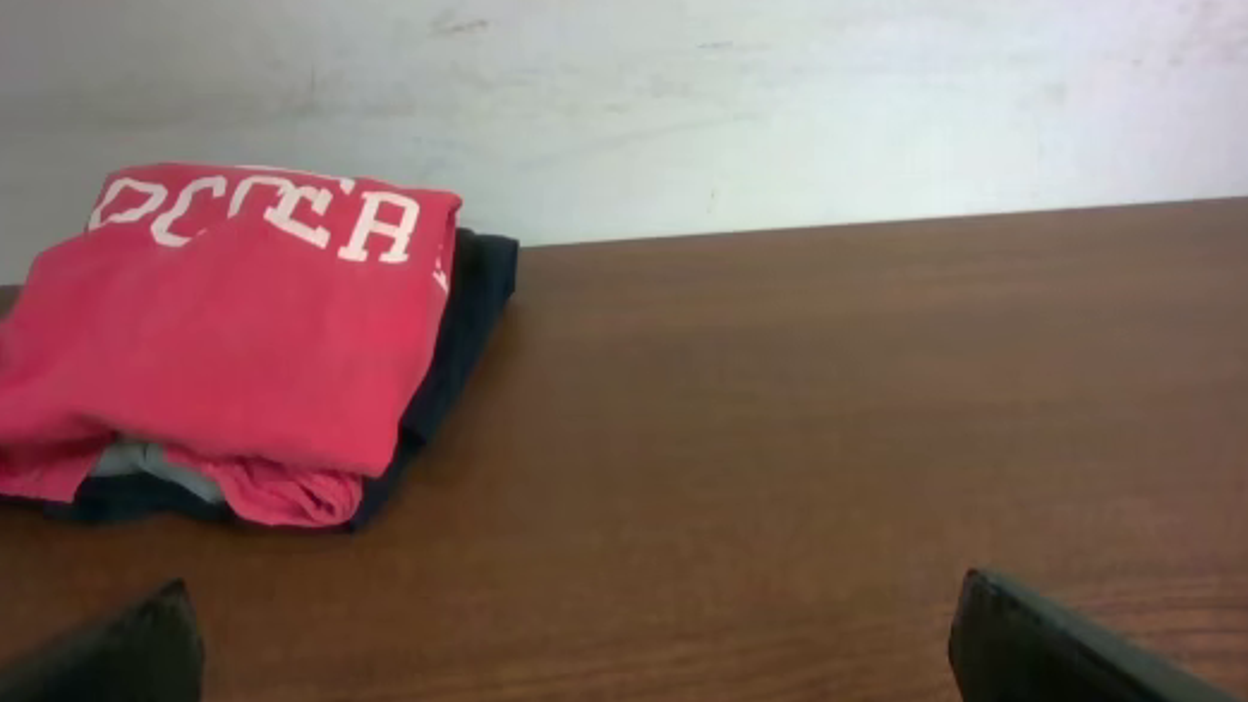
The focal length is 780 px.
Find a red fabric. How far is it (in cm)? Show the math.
Location: (214, 334)
Endpoints: (5, 317), (427, 363)
Size in the image = √((427 − 5)² + (363 − 317)²) = 424 px
Real size ≈ 20.0 cm
Depth = focal length × real size ÷ size in the image = 780 × 20.0 ÷ 424 = 36.8 cm
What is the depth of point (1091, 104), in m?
0.60
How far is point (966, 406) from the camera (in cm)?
41.7
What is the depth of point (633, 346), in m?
0.49
